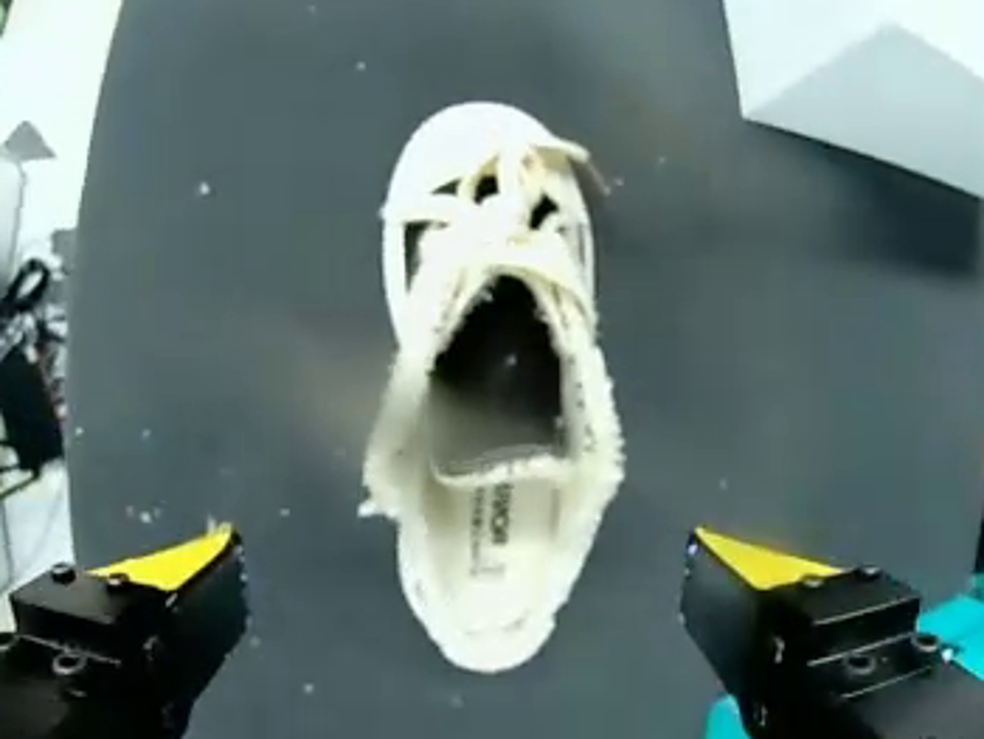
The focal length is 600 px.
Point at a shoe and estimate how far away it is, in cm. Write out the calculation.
Location: (490, 467)
Edge pixels: (391, 381), (610, 396)
Size in pixels = √((610 − 391)² + (396 − 381)²) = 220 px
Physical size ≈ 7.7 cm
Depth = focal length × physical size / size in pixels = 600 × 7.7 / 220 = 21.0 cm
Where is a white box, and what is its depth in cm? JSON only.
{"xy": [898, 32], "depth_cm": 19.6}
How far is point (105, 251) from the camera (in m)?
0.272
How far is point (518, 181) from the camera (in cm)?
22.7
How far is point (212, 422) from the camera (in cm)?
27.7
